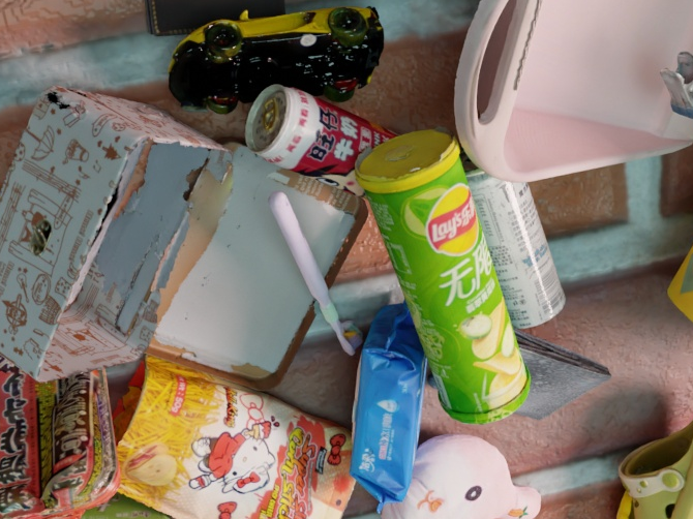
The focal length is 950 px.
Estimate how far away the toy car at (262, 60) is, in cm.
65.4
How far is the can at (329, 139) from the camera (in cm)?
67.4
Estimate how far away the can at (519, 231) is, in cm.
74.4
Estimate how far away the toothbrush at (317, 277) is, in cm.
69.9
